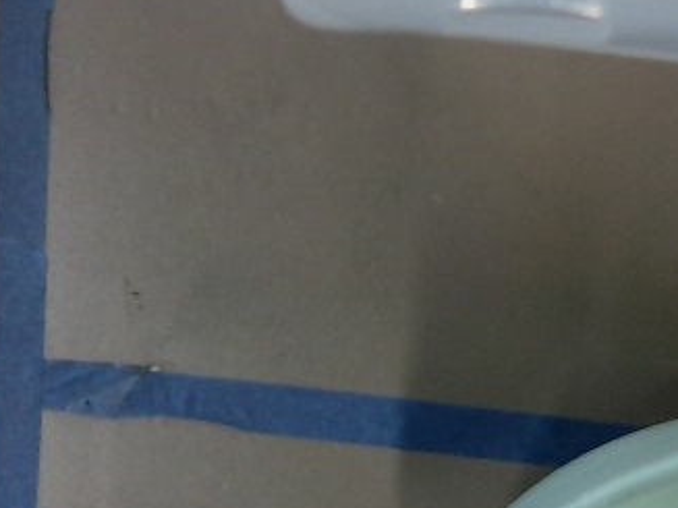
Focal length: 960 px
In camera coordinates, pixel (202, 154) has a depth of 0.176 m.
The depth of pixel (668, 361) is 0.173 m.
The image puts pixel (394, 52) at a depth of 0.170 m.
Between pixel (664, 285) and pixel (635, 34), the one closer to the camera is pixel (635, 34).
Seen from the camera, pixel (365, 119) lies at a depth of 0.172 m.
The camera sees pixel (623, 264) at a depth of 0.171 m.
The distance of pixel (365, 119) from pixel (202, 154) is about 0.030 m.
